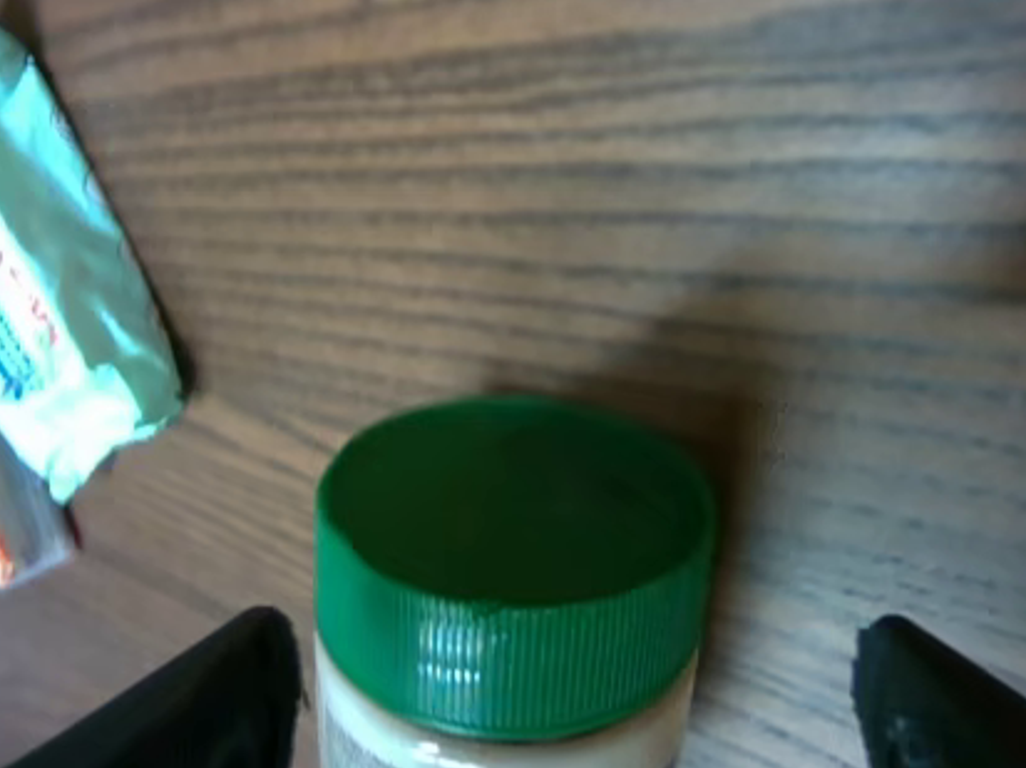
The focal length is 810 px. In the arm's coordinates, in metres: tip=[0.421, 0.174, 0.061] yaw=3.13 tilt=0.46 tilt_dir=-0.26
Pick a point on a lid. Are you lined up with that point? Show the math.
Lid: pixel (455, 575)
Going straight down, the gripper lands at: (616, 607)
Gap right in the image ≈ -0.020 m
Gap up in the image ≈ 0.002 m
Image right, in the arm's axes = (cos(yaw), sin(yaw)) = (cos(3.13), sin(3.13)) = (-1.000, 0.012)
Image up, in the arm's axes = (-sin(yaw), cos(yaw)) = (-0.012, -1.000)
Move = gap right · image right + gap up · image up = -0.020 · (-1.000, 0.012) + 0.002 · (-0.012, -1.000) = (0.020, -0.002) m
Goal = tip + move = (0.421, 0.174) + (0.020, -0.002) = (0.441, 0.172) m
Length of the move = √(0.020² + (-0.002)²) = 0.02010 m
Lined up (within 0.02 m)? 0.02010 ≥ 0.02, so no
